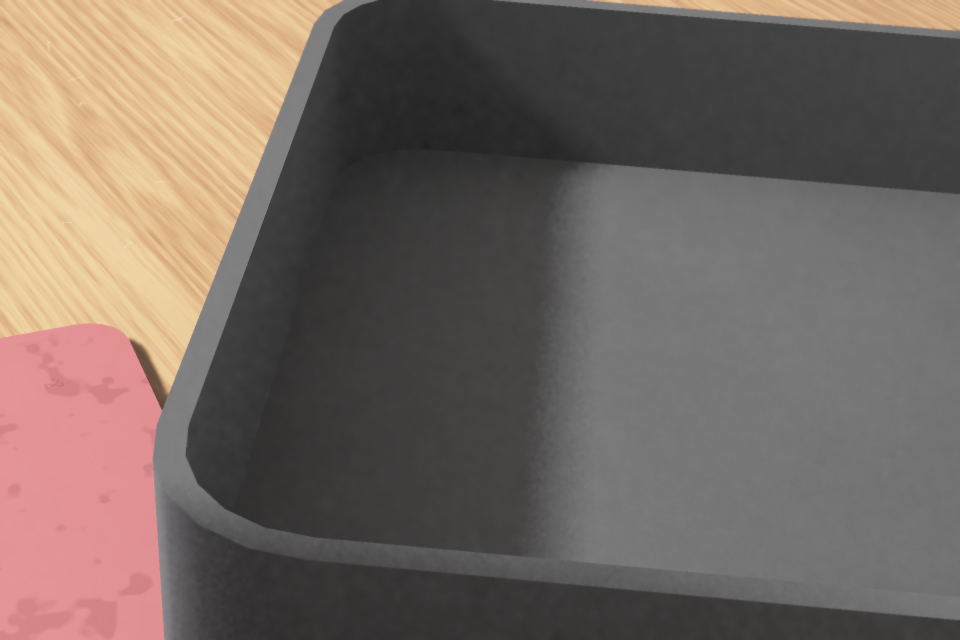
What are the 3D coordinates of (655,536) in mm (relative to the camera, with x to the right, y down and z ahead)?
(30, 37, 281)

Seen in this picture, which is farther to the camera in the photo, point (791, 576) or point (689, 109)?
point (689, 109)

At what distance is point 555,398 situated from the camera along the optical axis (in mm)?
312

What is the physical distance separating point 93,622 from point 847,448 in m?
0.14

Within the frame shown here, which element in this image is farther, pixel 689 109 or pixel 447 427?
pixel 689 109

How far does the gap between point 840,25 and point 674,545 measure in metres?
0.15

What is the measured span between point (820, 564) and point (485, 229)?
11.9 centimetres

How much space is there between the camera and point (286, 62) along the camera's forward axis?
441mm

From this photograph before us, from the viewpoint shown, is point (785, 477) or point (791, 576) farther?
point (785, 477)

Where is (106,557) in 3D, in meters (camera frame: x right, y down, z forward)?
(-0.061, 0.039, 0.273)

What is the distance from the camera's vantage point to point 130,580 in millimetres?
269

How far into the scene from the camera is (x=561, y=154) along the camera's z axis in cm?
39.1

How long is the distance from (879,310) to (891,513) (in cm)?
6.6

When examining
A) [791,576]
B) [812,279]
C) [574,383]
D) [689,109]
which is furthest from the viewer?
[689,109]

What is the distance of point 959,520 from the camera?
0.29 meters

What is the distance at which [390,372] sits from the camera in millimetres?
316

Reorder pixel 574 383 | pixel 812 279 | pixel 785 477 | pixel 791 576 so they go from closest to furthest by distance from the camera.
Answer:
pixel 791 576 < pixel 785 477 < pixel 574 383 < pixel 812 279

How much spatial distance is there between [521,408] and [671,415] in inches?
1.10

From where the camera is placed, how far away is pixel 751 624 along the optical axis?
21.4 cm

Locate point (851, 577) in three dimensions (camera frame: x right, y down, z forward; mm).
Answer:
(61, 43, 275)

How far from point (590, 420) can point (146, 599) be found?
8.8cm

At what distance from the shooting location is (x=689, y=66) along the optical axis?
0.38m

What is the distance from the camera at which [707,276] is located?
0.35 metres
